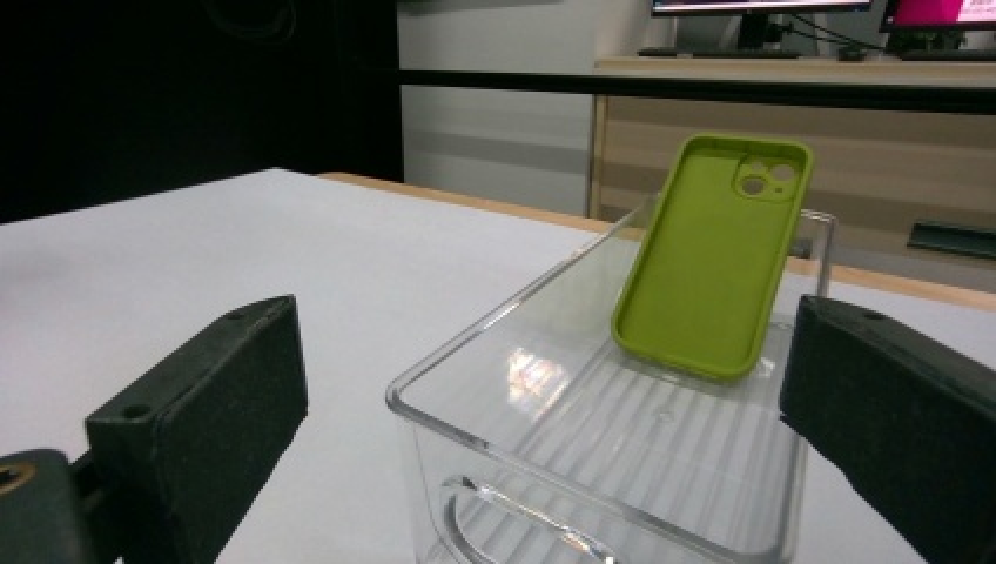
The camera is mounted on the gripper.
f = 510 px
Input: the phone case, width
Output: 73 millimeters
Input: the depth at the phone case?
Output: 277 millimeters
